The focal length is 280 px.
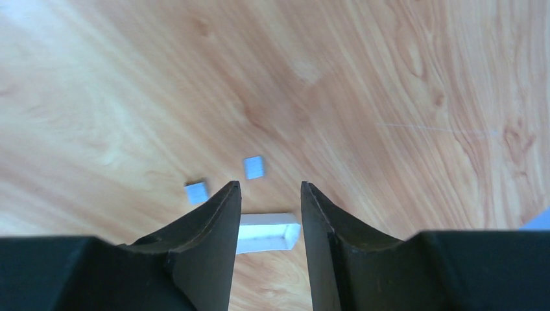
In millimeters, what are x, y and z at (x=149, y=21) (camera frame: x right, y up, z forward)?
(-62, 67, 139)

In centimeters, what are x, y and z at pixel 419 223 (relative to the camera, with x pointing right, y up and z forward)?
(15.3, -7.3, 28.8)

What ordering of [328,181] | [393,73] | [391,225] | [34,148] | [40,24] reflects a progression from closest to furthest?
[40,24] < [34,148] < [393,73] < [328,181] < [391,225]

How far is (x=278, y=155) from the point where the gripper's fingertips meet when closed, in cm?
5.4

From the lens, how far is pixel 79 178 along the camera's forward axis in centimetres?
16.7

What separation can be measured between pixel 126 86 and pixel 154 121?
0.024 meters

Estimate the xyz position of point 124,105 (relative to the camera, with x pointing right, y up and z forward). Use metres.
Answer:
(-0.082, 0.027, 0.155)

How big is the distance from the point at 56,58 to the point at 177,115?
0.063 m

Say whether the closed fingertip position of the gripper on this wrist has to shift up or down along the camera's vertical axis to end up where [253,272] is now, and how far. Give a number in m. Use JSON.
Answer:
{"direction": "down", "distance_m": 0.090}

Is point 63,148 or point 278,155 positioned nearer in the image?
point 63,148

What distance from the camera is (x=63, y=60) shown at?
0.137m

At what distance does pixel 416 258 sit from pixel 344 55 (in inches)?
6.44

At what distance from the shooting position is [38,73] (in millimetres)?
137

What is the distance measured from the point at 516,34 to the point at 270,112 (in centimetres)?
19.6

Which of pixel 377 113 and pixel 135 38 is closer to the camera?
pixel 135 38

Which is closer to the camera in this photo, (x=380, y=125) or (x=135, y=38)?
(x=135, y=38)

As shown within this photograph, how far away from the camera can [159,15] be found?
13.9 cm

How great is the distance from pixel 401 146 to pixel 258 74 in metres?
0.136

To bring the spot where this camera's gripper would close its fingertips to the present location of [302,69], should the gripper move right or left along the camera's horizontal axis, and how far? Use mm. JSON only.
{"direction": "right", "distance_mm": 25}

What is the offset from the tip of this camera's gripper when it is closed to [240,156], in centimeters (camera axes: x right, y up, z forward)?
(-1.5, 1.6, 4.2)

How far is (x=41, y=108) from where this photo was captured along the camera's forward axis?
5.67 inches

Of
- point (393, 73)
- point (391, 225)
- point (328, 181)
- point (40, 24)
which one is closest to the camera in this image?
point (40, 24)

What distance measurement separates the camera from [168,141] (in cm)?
17.2

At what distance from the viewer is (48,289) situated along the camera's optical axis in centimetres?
3.0

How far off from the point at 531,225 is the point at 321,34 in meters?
0.399

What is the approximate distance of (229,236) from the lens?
0.349ft

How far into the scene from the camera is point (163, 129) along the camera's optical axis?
167mm
